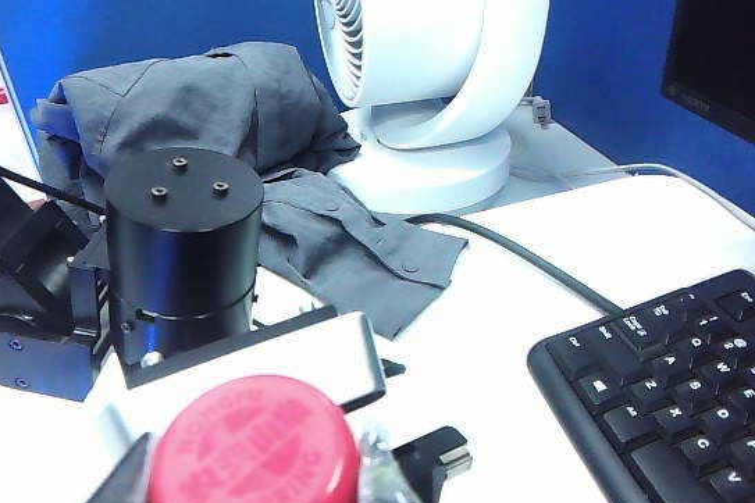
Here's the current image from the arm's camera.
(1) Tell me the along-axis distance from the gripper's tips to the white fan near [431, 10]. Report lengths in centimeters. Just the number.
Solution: 43.0
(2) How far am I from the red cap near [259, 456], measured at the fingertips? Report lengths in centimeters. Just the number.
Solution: 0.3
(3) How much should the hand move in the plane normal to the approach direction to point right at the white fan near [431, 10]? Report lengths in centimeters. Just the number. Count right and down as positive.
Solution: 8.7, 5.0
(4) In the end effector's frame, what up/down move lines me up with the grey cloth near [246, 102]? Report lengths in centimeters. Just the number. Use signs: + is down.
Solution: 11.9
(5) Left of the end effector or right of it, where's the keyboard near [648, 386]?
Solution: right
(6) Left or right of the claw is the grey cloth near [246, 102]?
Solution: left
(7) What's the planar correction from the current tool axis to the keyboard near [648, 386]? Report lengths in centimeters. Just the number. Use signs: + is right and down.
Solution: 18.2, 18.3
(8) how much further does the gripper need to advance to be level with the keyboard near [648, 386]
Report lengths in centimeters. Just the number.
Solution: 17.9
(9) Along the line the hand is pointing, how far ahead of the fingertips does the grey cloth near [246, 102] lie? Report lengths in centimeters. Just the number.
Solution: 41.1
